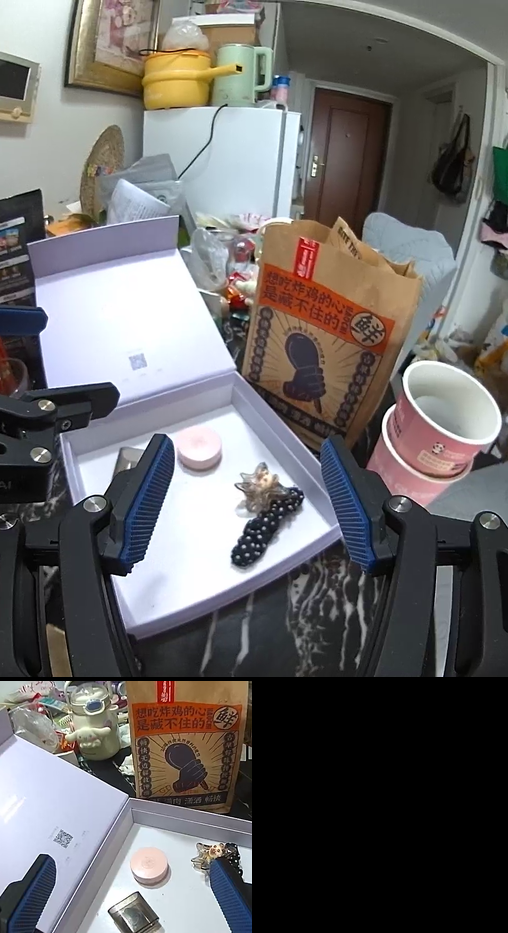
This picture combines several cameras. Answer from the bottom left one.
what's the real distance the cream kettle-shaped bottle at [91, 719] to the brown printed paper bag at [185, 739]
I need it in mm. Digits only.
220
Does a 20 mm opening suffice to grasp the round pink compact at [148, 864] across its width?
No.
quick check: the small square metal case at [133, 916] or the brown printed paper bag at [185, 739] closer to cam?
small square metal case
